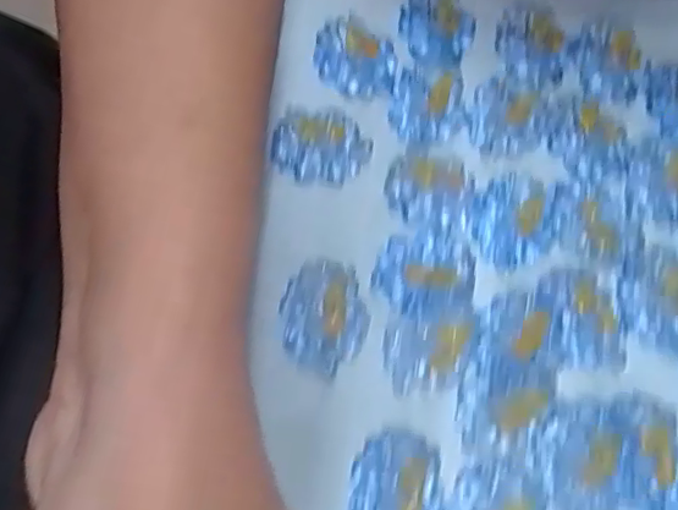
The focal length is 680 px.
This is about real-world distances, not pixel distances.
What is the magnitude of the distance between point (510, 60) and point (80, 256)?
0.657 feet

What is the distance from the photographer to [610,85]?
10.90 inches

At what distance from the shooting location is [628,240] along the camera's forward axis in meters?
0.265

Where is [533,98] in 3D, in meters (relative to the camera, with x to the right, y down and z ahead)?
(0.079, -0.064, 0.270)

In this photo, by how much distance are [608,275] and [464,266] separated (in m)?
0.056

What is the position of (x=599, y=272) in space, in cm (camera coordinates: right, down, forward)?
(9.8, 0.5, 26.1)

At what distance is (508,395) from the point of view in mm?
245

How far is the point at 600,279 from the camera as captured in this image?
0.260 meters

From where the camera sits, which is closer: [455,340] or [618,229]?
[455,340]

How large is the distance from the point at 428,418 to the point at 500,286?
5.4 cm

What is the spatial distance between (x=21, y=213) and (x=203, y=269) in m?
0.171

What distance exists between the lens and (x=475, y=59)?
27.9cm

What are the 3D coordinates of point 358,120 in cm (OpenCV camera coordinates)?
(0.8, -5.6, 27.4)

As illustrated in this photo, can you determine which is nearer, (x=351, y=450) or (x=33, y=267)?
(x=351, y=450)

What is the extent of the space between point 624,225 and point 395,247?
0.298 feet

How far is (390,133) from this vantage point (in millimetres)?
273

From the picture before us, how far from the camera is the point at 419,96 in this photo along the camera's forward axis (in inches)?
10.91

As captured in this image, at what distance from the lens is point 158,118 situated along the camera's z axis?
0.156m

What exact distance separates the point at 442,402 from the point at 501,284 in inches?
1.90

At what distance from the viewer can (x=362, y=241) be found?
10.28 inches

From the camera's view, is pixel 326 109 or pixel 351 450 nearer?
pixel 351 450
